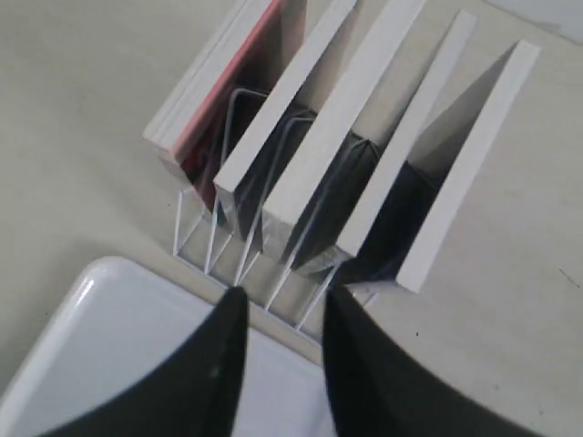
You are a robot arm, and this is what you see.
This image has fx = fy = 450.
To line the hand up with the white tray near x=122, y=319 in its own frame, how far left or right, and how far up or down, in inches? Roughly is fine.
6 in left; 6 in down
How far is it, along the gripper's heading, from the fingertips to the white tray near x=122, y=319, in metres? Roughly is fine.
0.23 m
